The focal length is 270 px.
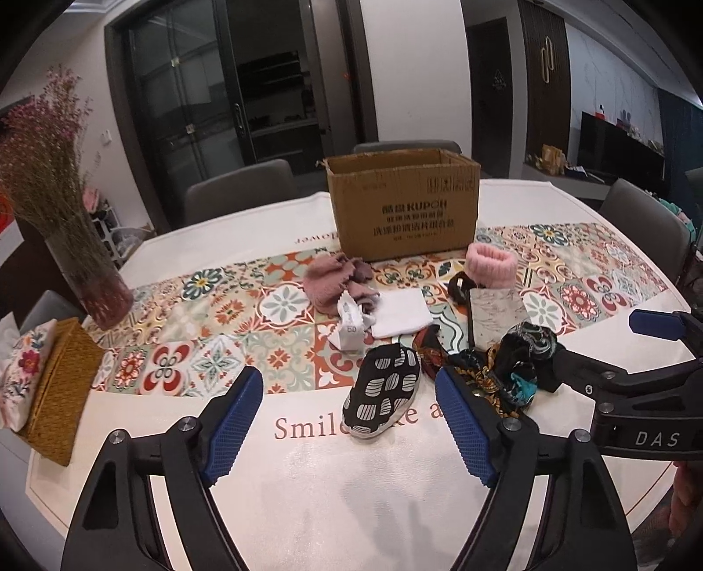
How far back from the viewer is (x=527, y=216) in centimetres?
52.0

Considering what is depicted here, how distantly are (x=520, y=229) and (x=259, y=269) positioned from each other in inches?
21.09

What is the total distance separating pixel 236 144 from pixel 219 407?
1715mm

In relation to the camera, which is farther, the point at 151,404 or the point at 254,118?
the point at 254,118

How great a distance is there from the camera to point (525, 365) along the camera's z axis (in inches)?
8.72

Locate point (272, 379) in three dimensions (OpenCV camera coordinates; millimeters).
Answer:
(-89, 94, 297)

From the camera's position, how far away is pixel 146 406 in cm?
27.3

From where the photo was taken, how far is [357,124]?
1.372 meters

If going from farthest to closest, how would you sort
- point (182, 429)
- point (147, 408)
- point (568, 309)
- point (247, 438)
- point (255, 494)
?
point (568, 309) > point (147, 408) > point (247, 438) > point (255, 494) > point (182, 429)

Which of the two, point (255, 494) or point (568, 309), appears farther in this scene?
point (568, 309)

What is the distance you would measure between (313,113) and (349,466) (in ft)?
12.107

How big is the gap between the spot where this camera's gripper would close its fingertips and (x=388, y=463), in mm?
147

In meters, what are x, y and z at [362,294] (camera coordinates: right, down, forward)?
(0.018, -0.005, 0.336)

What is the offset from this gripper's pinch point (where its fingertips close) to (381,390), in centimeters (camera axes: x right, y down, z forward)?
(2.9, 4.4, 9.1)

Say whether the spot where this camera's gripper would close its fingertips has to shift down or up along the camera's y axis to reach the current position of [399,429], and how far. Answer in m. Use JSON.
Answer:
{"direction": "down", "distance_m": 0.092}

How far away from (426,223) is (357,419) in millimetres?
306

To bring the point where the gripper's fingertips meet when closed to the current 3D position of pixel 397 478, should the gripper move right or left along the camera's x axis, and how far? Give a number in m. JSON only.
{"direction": "right", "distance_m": 0.044}

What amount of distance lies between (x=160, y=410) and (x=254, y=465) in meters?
0.162

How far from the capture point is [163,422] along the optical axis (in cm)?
25.6

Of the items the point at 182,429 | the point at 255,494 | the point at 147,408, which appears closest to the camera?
the point at 182,429

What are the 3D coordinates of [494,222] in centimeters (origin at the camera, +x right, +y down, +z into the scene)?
(31.5, -16.5, 50.7)

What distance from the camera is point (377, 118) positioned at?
4.066 ft

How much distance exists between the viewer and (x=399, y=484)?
19.6 centimetres

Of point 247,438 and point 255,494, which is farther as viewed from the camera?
point 247,438

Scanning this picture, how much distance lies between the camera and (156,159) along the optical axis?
50.21 inches

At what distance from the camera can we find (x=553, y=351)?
208 millimetres

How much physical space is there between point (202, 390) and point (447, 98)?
1696 millimetres
